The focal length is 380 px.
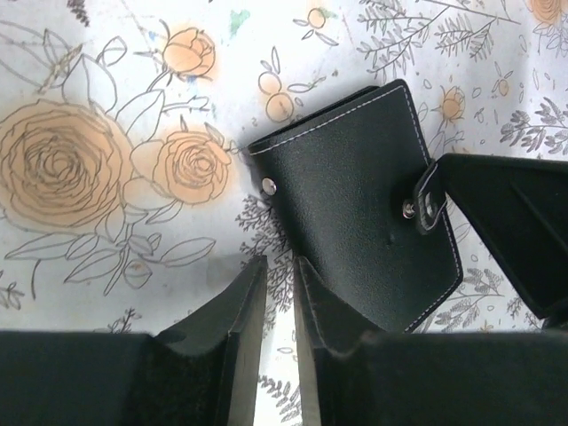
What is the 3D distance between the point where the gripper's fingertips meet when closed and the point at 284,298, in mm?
18

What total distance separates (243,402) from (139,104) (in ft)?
0.324

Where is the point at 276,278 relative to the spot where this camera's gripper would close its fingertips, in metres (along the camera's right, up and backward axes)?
(-0.002, -0.006, -0.006)

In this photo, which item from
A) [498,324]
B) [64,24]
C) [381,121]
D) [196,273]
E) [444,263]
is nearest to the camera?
[64,24]

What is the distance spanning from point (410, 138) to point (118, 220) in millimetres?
125

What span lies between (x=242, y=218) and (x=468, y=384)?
0.396 feet

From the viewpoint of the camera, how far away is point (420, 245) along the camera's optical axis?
0.176m

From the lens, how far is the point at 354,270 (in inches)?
6.17

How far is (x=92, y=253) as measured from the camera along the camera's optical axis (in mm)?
122

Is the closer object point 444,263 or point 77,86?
point 77,86

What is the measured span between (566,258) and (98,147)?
17.5 centimetres

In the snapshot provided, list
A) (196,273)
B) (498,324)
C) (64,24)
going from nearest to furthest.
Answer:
1. (64,24)
2. (196,273)
3. (498,324)

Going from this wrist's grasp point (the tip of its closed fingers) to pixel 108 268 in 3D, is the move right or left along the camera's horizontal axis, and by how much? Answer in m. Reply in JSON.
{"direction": "left", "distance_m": 0.056}

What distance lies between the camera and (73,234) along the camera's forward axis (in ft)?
0.392

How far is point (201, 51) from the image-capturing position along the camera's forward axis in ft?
0.445

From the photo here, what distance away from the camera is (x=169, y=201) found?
0.133 metres

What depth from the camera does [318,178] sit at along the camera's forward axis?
0.145m

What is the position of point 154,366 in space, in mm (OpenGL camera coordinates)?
(-12, -14, -34)

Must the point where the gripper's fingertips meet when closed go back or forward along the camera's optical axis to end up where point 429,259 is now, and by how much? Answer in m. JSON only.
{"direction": "forward", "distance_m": 0.031}

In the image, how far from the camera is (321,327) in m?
0.081

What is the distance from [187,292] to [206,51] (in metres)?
0.087

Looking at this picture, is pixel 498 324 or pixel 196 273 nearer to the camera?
pixel 196 273

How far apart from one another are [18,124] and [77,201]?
2.7 centimetres

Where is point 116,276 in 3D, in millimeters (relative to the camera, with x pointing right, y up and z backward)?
(-56, -21, -126)

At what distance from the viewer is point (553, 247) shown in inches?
5.86

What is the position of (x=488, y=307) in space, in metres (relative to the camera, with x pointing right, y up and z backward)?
(0.123, -0.057, -0.227)
